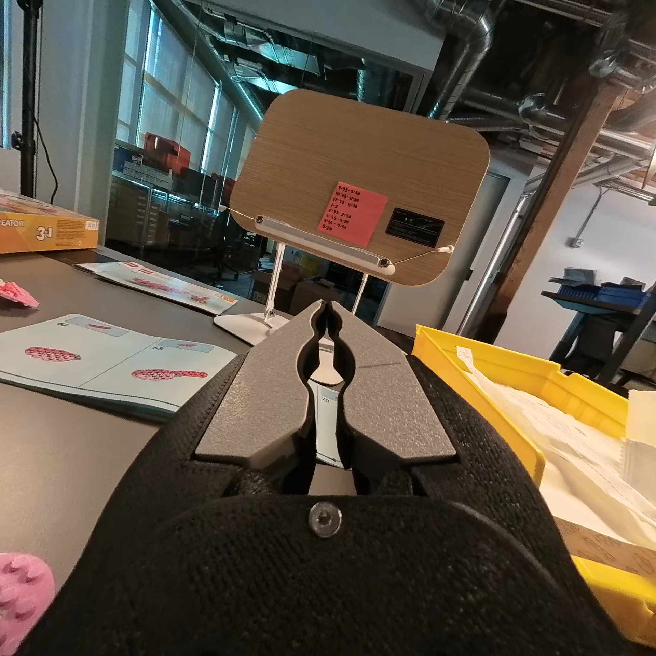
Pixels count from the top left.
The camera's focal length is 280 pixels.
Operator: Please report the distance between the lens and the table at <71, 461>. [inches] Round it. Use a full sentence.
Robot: As far as I can tell, the table at <71, 461> is 6 inches from the camera.
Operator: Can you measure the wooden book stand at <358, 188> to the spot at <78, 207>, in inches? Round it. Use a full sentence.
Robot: The distance from the wooden book stand at <358, 188> to the spot at <78, 207> is 144 inches.
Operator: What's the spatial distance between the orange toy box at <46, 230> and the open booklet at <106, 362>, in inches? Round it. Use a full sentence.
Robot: The segment joining the orange toy box at <46, 230> and the open booklet at <106, 362> has a length of 15 inches.
